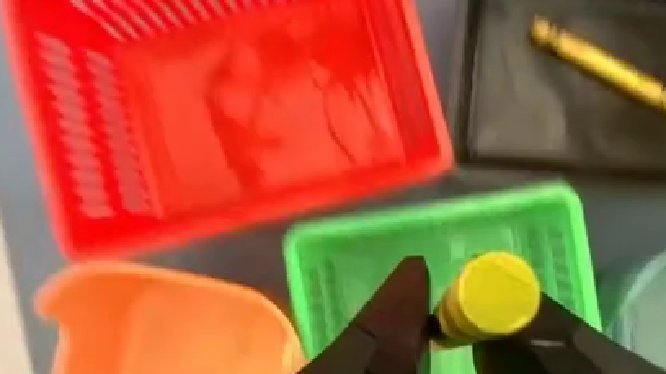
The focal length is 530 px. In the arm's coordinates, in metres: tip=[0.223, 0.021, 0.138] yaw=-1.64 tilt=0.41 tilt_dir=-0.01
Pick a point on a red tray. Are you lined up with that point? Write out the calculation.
Red tray: at (221, 61)
Where the gripper would land: (427, 252)
Offset right in the picture: about -0.097 m
Offset up in the picture: about 0.090 m
Picture right, in the arm's axes = (cos(yaw), sin(yaw)) = (cos(-1.64), sin(-1.64)) = (-0.069, -0.998)
Picture up, in the arm's axes = (-sin(yaw), cos(yaw)) = (0.998, -0.069)
Move = offset right * picture right + offset up * picture up = -0.097 * (-0.069, -0.998) + 0.090 * (0.998, -0.069) = (0.097, 0.091) m
Target = tip + move = (0.223, 0.021) + (0.097, 0.091) = (0.320, 0.112) m
Length of the move = sqrt(0.097^2 + 0.091^2) = 0.133 m
Lined up (within 0.02 m)? 0.133 >= 0.02, so no
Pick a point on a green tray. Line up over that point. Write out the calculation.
Green tray: at (474, 232)
Where the gripper would land: (427, 252)
Offset right in the picture: about 0.022 m
Offset up in the picture: about 0.009 m
Picture right, in the arm's axes = (cos(yaw), sin(yaw)) = (cos(-1.64), sin(-1.64)) = (-0.069, -0.998)
Picture up, in the arm's axes = (-sin(yaw), cos(yaw)) = (0.998, -0.069)
Move = offset right * picture right + offset up * picture up = 0.022 * (-0.069, -0.998) + 0.009 * (0.998, -0.069) = (0.007, -0.023) m
Target = tip + move = (0.223, 0.021) + (0.007, -0.023) = (0.230, -0.002) m
Length of the move = sqrt(0.007^2 + (-0.023)^2) = 0.024 m
Lined up to begin with (within 0.02 m)? 0.024 >= 0.02, so no
